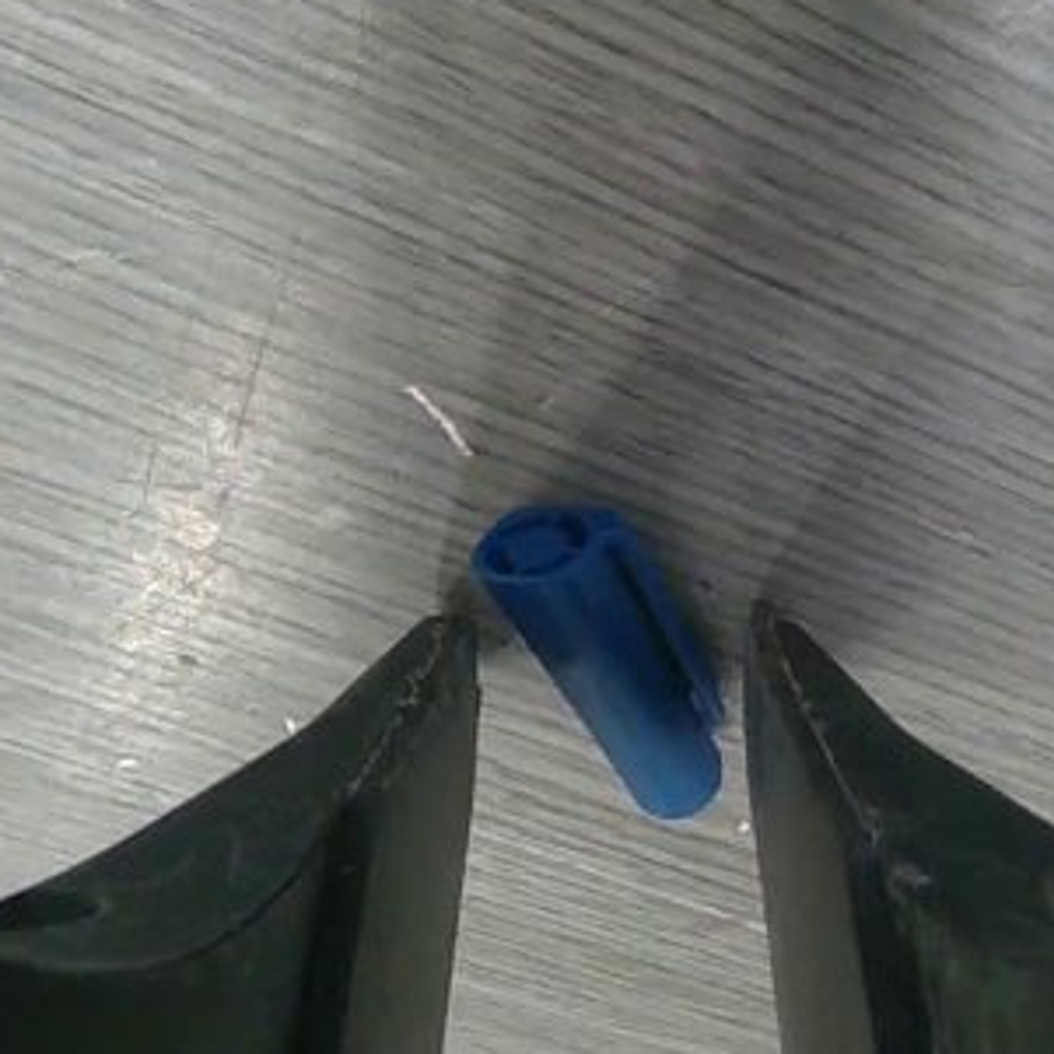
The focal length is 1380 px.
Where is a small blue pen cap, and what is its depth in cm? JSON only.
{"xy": [614, 667], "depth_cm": 14.0}
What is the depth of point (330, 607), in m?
0.149
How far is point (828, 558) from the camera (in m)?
0.141
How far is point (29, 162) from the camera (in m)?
0.116
